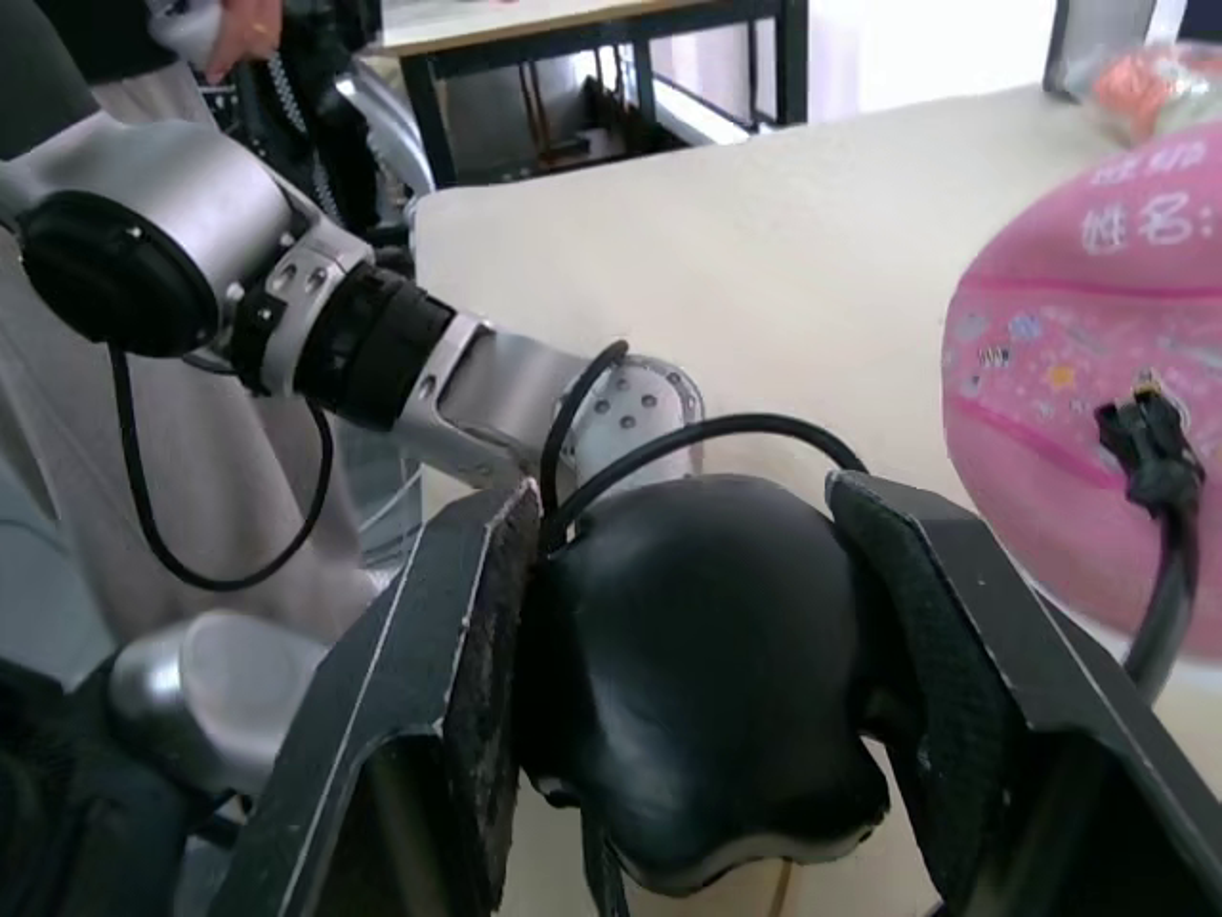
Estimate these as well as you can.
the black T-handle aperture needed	36 millimetres.
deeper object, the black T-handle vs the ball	The ball.
